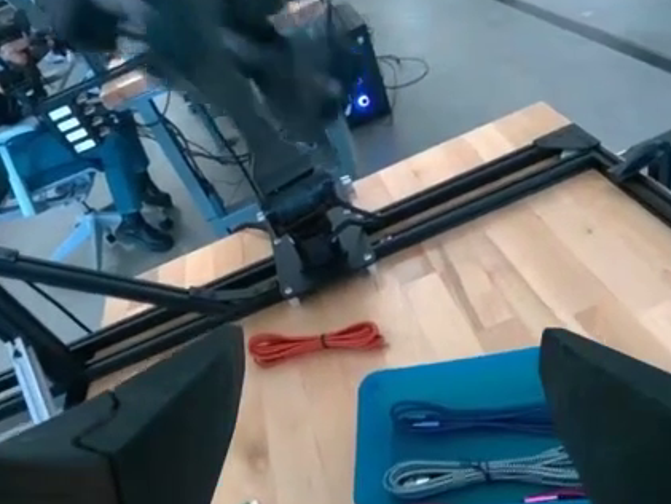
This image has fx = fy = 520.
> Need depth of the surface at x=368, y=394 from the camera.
About 46 centimeters
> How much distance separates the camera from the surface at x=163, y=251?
About 238 centimeters
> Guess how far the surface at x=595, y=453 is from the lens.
About 9 centimeters
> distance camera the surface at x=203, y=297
About 65 centimeters
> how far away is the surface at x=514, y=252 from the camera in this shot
About 59 centimeters
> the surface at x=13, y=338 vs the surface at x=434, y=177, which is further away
The surface at x=434, y=177
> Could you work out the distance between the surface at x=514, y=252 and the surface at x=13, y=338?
About 60 centimeters
